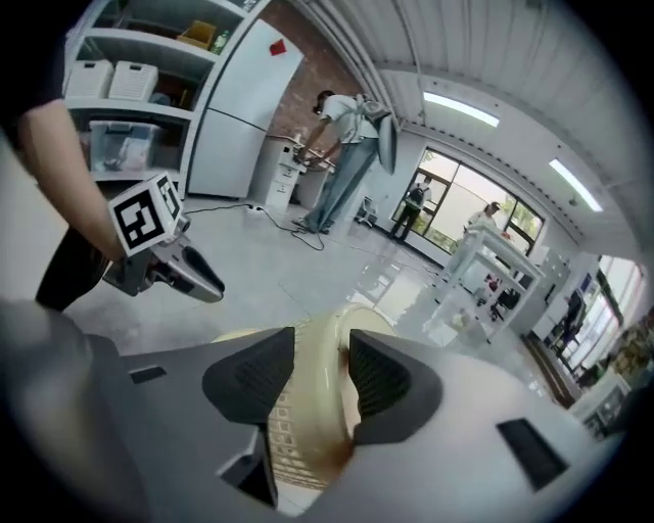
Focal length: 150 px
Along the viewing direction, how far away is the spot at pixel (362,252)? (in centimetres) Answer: Close to 148.9 centimetres.
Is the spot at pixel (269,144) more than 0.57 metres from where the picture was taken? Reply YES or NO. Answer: YES
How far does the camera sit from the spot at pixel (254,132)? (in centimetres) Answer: Around 100.1 centimetres.
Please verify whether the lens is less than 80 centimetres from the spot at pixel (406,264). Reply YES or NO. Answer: NO
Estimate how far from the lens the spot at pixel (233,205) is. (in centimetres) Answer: It's roughly 115.8 centimetres from the lens.
